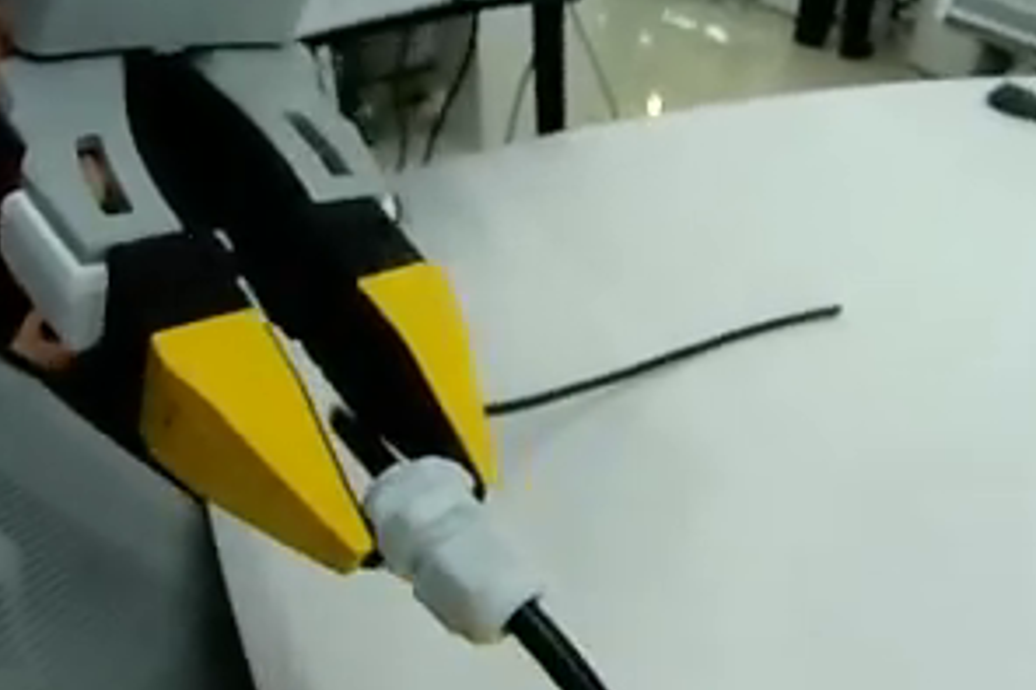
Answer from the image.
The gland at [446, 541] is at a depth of 11 centimetres.
